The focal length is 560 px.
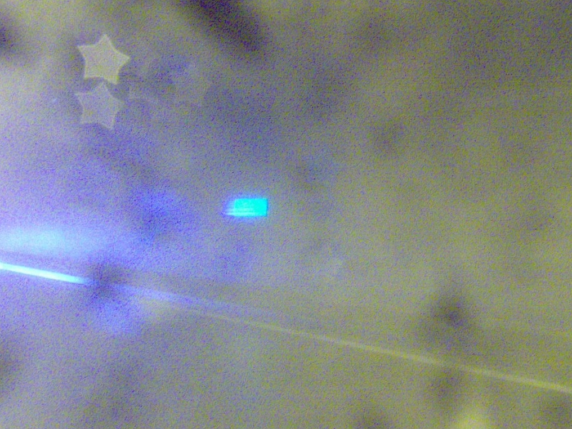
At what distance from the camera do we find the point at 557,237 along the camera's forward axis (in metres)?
5.85

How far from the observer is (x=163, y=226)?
39.5 ft

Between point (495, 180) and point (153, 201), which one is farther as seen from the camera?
point (153, 201)

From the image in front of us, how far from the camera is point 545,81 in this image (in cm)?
591

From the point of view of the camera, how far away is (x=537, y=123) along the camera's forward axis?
6042mm

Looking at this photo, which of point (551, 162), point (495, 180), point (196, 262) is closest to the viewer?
point (551, 162)

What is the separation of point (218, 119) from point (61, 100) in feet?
21.1

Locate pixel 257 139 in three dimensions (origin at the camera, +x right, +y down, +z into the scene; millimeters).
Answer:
(-468, -1256, 9772)

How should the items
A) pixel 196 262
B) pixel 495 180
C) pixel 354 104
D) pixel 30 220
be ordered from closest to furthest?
pixel 495 180 → pixel 354 104 → pixel 196 262 → pixel 30 220

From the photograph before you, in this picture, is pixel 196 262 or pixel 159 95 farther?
pixel 159 95

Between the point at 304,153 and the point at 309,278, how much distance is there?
1.91 meters

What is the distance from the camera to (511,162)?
6.32m

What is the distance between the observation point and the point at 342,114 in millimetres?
8264

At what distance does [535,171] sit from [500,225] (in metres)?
0.73

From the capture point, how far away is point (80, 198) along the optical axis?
15208 mm

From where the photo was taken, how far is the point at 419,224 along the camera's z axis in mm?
7240

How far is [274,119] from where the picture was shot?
9404 millimetres

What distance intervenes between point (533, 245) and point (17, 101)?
15235 millimetres

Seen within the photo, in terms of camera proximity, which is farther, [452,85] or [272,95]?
[272,95]

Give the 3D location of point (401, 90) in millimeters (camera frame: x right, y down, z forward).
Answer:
(1554, -1620, 7366)

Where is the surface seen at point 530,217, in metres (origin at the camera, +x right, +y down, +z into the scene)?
(2.78, 0.04, 6.12)

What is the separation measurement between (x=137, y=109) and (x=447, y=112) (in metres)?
7.78

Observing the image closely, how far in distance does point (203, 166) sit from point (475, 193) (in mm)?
5882
